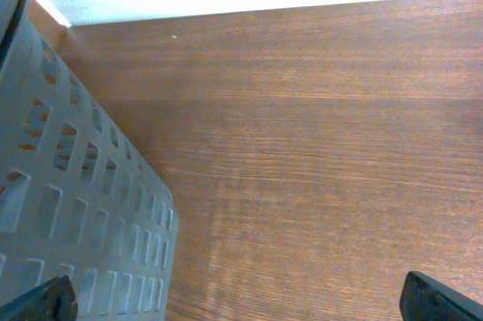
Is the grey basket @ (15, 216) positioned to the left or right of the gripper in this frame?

Left.

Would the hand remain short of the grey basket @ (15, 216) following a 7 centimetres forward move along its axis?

No.

